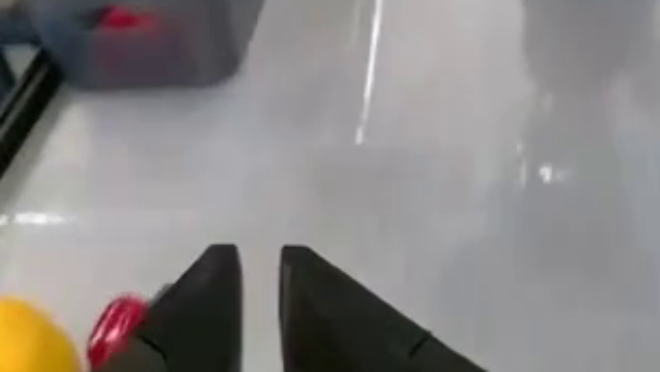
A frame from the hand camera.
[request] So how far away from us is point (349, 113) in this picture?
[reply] 39.6 cm
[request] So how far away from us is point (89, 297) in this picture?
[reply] 32.5 cm
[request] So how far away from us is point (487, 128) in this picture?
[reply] 37.2 cm
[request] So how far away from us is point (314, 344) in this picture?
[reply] 8.2 cm
